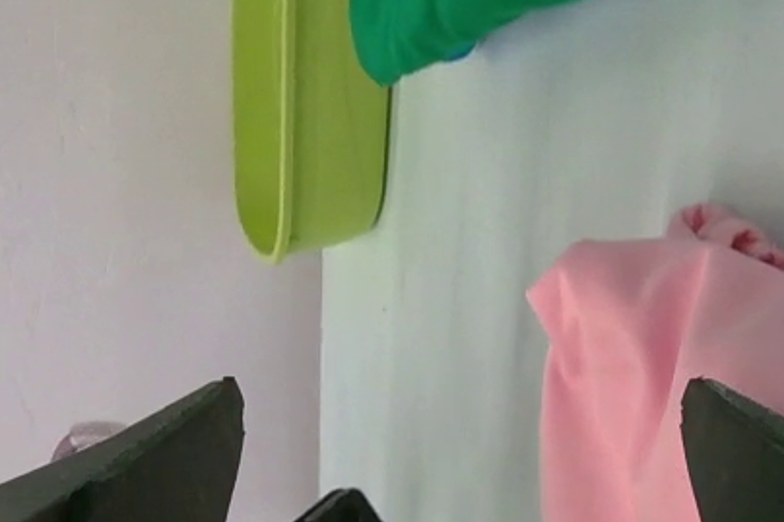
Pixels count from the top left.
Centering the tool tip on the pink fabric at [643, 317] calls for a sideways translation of 5 cm right.
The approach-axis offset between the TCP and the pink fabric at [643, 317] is 4 cm.
